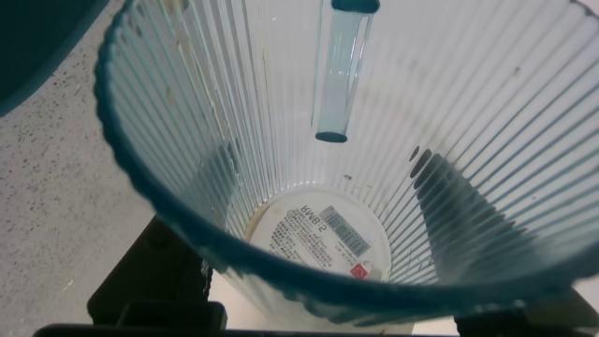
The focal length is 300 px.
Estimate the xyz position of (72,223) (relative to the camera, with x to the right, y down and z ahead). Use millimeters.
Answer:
(-245, 56, 328)

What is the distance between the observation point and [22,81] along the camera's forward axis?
10.4cm

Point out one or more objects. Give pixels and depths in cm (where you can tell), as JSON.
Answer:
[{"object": "cup", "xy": [375, 140]}, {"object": "tub", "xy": [38, 47], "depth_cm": 10.6}]

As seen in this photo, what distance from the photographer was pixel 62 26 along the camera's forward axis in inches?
4.30

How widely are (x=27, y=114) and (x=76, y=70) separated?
0.150 ft

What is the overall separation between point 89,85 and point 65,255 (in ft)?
0.718

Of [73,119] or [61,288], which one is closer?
[73,119]

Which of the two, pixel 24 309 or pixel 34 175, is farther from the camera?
pixel 24 309

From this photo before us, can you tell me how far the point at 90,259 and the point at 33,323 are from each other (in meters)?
0.087

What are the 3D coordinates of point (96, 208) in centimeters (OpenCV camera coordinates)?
(-23.9, 4.3, 35.9)

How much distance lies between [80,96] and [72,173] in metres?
0.084

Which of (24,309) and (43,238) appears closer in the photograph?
(43,238)

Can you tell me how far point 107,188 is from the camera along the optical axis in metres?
0.358

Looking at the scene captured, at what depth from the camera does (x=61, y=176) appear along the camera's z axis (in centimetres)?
27.3

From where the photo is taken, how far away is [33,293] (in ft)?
1.085

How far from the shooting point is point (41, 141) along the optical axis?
231mm

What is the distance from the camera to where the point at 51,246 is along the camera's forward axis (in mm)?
316

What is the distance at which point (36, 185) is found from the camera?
0.819ft
